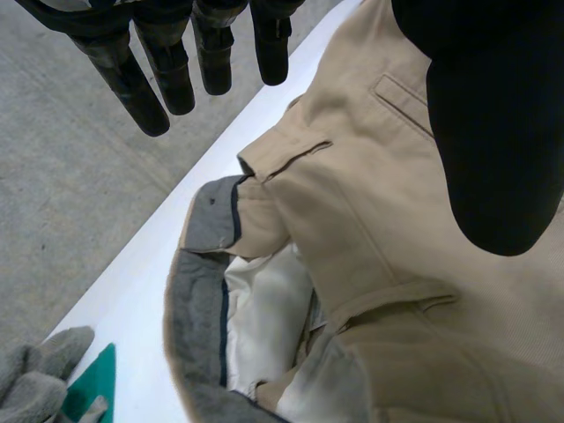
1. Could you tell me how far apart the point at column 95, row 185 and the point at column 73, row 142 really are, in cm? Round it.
8
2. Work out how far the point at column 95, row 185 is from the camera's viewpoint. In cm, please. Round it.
60
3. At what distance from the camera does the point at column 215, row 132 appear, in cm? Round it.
73
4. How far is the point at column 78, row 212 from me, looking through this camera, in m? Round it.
0.59
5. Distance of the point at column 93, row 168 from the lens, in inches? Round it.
24
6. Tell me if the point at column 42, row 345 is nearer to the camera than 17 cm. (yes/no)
No
